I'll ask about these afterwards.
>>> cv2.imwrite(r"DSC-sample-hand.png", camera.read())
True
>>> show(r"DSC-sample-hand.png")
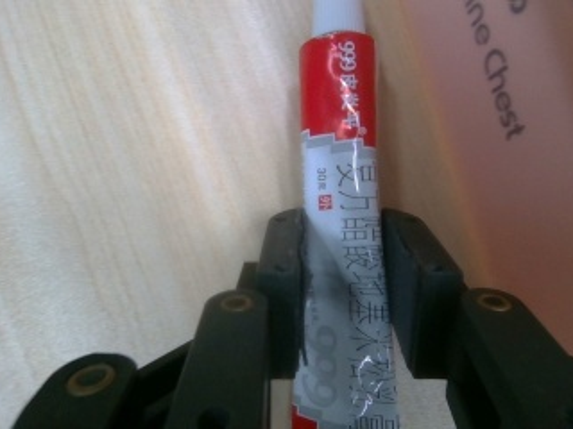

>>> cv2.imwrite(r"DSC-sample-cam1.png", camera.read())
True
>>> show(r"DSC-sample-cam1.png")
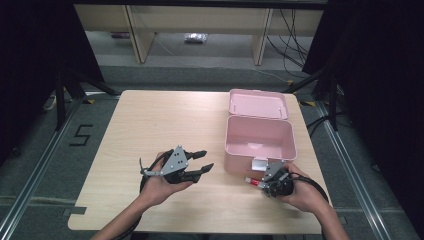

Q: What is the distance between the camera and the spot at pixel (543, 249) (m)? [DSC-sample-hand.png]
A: around 0.086 m
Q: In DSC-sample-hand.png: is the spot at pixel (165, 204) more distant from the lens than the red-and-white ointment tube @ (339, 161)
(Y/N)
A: Y
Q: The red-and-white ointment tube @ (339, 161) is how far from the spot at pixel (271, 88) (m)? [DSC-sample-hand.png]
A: around 0.051 m
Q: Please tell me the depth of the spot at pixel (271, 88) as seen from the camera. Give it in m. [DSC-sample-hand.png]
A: around 0.118 m
